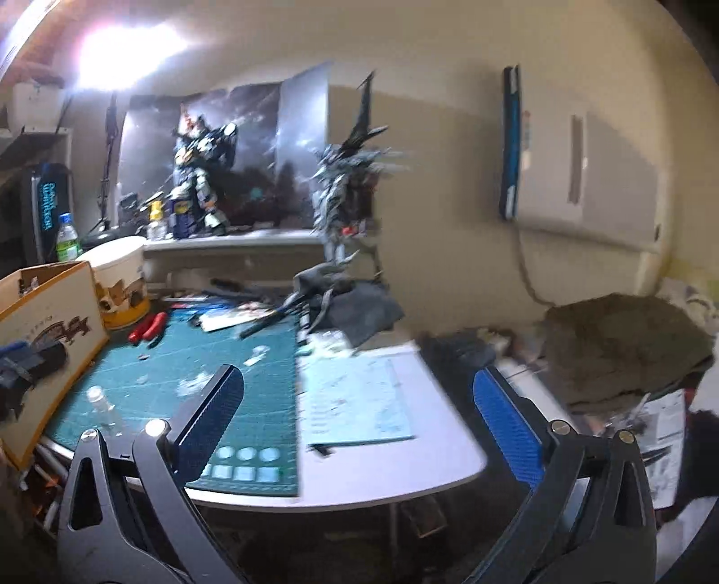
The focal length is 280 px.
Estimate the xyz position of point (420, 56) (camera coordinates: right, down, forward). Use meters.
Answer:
(0.177, -0.649, 0.557)

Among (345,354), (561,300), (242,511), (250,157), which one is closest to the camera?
(242,511)

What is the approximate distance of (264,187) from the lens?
0.618 metres

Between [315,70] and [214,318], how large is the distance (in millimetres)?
576

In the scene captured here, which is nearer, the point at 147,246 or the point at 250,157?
the point at 147,246

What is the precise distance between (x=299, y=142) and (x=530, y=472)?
2.159ft

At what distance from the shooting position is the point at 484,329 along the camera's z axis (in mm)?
827

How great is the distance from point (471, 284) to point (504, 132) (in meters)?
0.481

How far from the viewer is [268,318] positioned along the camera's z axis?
48.1 centimetres

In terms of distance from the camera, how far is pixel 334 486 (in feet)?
0.651

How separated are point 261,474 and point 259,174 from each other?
62.4 centimetres

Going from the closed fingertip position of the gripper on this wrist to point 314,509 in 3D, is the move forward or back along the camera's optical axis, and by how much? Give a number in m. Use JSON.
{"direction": "forward", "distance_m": 0.049}

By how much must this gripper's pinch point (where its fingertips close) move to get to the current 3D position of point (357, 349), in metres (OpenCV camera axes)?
(-0.002, 0.055, 0.288)

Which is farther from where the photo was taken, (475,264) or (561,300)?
(561,300)

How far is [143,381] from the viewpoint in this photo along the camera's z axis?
0.283 metres

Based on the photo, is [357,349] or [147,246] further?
[147,246]

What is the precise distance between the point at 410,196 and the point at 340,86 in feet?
1.152

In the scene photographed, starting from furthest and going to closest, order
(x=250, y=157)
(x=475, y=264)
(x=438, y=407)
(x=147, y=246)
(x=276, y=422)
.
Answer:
(x=475, y=264)
(x=250, y=157)
(x=147, y=246)
(x=438, y=407)
(x=276, y=422)

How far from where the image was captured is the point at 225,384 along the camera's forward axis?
90 mm

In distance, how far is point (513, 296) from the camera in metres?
0.858

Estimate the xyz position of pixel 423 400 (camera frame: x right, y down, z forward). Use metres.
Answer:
(0.080, 0.136, 0.314)

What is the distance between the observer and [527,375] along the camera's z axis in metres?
0.541

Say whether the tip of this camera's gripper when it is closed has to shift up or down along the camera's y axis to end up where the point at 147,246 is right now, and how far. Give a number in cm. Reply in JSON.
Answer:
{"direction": "up", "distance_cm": 12.7}

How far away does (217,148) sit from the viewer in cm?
47.7

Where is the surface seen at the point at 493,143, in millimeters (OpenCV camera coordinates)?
(404, -430, 670)

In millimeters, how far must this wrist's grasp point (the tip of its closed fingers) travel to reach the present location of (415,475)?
167

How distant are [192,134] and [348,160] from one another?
401 millimetres
